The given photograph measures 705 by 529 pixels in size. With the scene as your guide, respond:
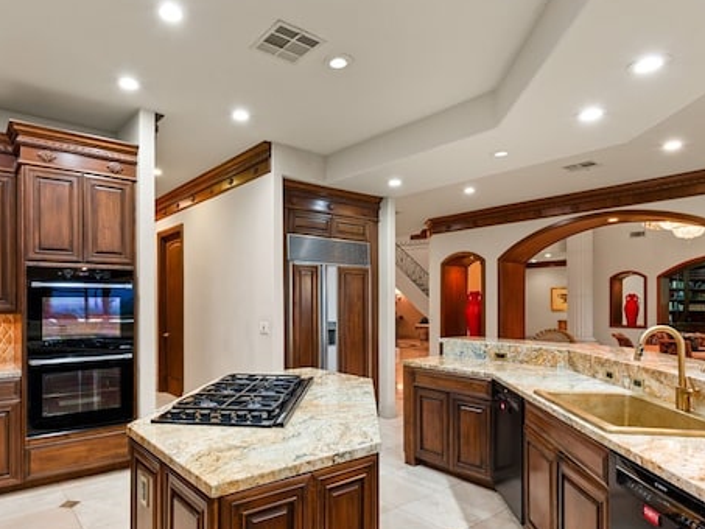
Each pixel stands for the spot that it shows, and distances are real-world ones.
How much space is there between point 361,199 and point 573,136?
2355 millimetres

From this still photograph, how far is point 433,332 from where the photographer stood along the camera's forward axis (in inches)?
366

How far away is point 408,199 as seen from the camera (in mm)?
7112

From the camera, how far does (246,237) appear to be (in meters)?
4.72

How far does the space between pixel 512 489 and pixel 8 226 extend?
161 inches

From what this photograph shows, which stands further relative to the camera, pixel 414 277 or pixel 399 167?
pixel 414 277

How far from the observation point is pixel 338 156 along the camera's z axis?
4.88 meters

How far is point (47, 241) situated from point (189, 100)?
153 cm

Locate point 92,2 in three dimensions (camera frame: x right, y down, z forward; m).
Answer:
(-1.36, -1.37, 2.28)

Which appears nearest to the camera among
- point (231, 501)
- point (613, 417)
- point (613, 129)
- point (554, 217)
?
point (231, 501)

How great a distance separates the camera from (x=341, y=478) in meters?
1.61

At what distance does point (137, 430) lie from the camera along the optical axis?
1722 millimetres

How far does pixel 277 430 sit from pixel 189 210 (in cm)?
467

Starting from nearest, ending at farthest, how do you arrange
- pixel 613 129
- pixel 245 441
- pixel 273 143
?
pixel 245 441 → pixel 613 129 → pixel 273 143

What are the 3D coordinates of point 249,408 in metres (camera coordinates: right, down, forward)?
(-0.47, 0.66, 2.00)

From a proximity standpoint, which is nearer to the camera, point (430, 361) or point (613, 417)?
point (613, 417)

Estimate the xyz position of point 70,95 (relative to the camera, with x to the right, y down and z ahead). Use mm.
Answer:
(-2162, -1296, 3298)

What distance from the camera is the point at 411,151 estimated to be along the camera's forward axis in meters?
4.17

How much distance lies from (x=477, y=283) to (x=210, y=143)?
1216cm

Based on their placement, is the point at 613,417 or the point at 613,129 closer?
the point at 613,417

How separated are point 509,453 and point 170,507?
241cm

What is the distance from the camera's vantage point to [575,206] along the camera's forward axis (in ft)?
23.7

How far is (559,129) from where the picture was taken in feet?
12.1
